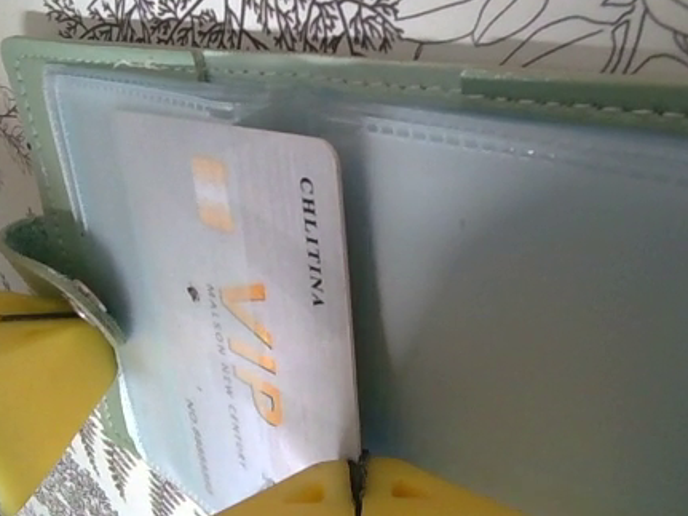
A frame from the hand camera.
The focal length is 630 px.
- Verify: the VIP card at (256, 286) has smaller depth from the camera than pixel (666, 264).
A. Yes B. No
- B
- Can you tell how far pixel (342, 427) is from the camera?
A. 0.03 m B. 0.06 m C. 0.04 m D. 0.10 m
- D
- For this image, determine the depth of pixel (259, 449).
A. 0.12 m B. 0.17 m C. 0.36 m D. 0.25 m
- A
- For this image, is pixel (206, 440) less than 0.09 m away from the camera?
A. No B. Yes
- A
